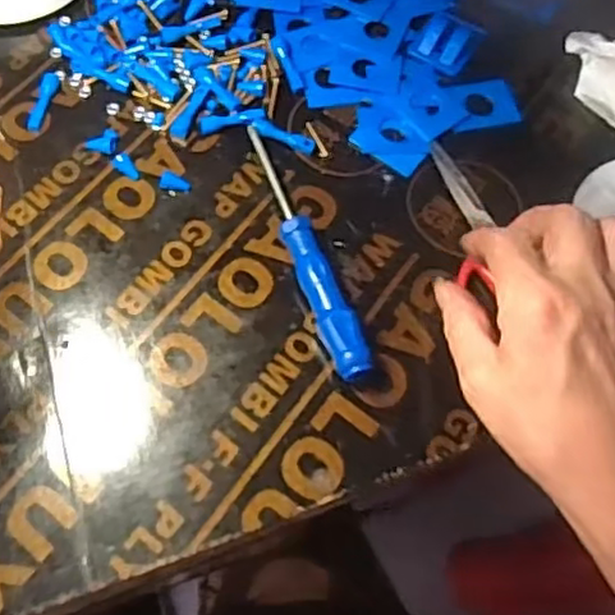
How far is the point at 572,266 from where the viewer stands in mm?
349

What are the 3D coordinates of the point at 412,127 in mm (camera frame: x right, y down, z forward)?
(61, -106, 445)

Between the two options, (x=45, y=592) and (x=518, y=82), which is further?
(x=518, y=82)

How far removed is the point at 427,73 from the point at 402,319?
0.528ft

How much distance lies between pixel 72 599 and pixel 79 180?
211mm

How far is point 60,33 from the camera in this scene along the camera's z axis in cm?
44.6

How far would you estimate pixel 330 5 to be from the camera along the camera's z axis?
47.4 centimetres

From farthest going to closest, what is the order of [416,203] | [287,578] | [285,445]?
[287,578], [416,203], [285,445]

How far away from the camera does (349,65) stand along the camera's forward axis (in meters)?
0.457

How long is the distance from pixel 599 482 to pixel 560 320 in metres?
0.063

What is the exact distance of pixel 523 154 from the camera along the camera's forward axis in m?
0.448

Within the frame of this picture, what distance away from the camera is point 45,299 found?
1.251 ft

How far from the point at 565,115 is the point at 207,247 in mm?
229

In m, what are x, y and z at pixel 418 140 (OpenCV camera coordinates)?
(0.064, -0.097, 0.442)

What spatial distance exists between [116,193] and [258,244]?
3.32 inches

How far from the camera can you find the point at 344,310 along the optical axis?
1.240ft

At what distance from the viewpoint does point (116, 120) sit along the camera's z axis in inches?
16.79

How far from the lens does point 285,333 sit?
390mm

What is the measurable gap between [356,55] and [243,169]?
10.7 cm

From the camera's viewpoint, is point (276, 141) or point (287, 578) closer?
point (276, 141)

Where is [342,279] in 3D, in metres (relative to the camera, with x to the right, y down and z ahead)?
(0.017, -0.016, 0.404)

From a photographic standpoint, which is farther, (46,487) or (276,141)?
(276,141)

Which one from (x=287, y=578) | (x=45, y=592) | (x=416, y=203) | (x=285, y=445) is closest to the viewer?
(x=45, y=592)
